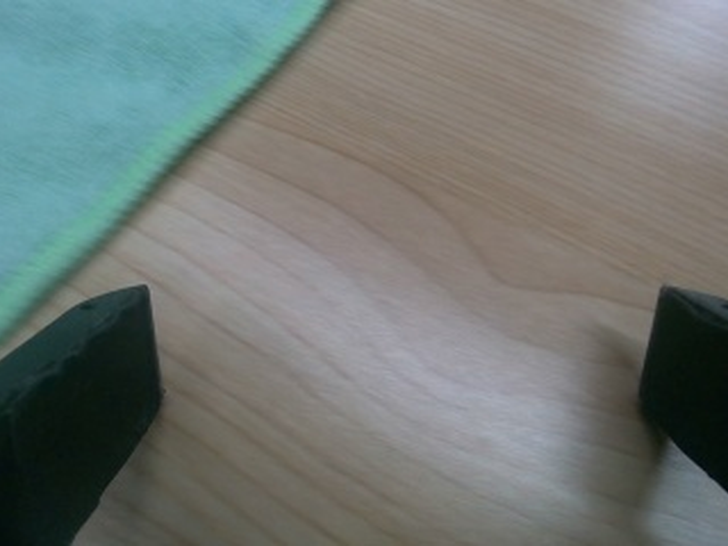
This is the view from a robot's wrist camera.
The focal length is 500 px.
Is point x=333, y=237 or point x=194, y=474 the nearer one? point x=194, y=474
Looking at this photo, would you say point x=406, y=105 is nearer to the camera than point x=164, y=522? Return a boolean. false
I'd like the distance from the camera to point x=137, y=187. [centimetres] 11.8
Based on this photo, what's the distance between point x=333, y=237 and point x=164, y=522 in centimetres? 6.5
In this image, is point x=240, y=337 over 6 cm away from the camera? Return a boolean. true
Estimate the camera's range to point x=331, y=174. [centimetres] 11.9
